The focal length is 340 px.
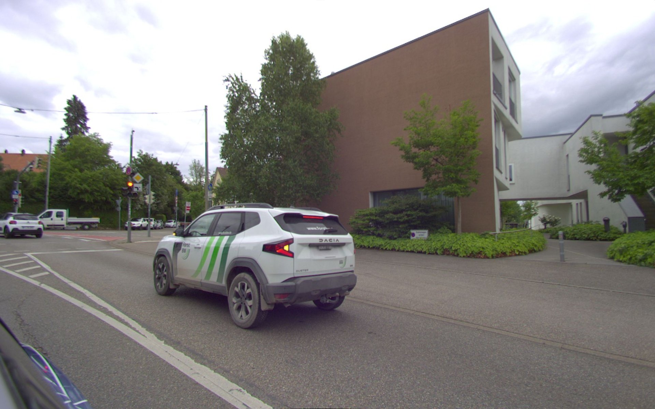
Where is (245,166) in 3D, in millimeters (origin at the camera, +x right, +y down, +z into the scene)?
(-3604, -1679, 15934)

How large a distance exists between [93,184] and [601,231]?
46.0m

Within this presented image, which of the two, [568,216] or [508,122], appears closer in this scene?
[508,122]

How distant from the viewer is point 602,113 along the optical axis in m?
19.1

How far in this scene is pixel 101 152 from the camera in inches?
1632

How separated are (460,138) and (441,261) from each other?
4.78 meters

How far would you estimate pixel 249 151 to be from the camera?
50.9 ft

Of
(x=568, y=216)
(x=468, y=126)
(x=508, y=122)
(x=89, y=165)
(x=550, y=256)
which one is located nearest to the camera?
(x=550, y=256)

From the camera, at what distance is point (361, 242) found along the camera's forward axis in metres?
4.08

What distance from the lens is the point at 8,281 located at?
7.45 metres

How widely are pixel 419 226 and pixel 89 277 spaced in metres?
11.9

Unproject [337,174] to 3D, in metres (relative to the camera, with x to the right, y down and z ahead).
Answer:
(0.77, -1.48, 17.81)

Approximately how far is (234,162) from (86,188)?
32203 millimetres

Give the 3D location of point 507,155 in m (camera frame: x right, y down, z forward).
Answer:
(10.31, -2.59, 19.01)

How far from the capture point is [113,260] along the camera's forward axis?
440 inches

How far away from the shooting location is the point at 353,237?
400cm

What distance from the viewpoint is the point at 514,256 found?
38.7 ft

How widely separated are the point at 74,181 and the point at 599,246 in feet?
150

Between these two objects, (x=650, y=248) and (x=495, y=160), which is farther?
(x=495, y=160)

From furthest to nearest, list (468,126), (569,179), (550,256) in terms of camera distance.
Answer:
1. (569,179)
2. (468,126)
3. (550,256)

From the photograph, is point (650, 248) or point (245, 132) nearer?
point (650, 248)

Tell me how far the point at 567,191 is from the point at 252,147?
2337 centimetres

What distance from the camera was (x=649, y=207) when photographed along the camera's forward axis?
52.7 feet
